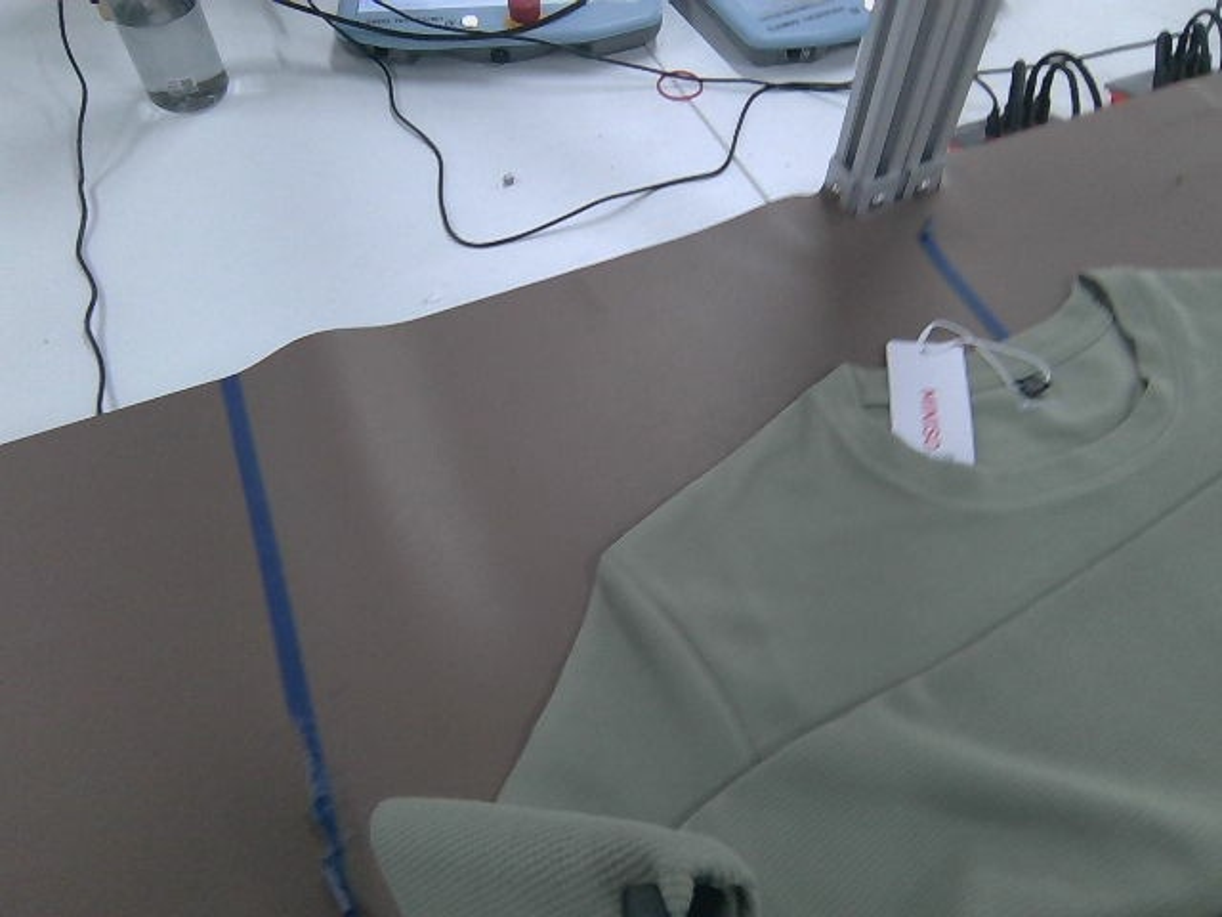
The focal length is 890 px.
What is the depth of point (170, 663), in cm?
38.3
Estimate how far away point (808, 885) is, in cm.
33.4
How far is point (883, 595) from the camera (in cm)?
40.2
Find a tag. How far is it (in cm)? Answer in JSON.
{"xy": [927, 373], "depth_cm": 47.5}
